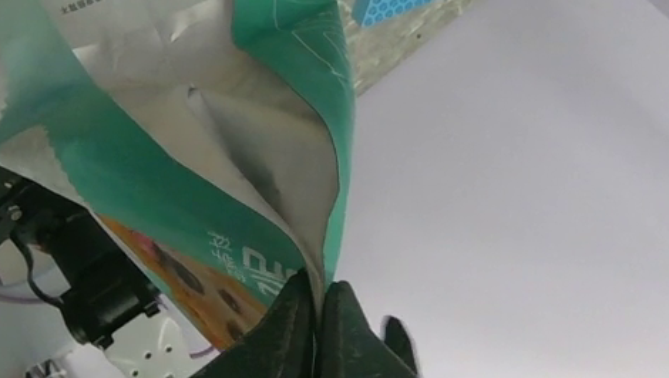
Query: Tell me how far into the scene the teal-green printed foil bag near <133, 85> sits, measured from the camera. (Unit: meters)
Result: 0.211 metres
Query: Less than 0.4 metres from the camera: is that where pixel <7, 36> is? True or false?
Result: true
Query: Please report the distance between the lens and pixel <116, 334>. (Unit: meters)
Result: 0.547 metres
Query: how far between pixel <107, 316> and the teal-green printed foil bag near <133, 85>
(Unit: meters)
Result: 0.396 metres
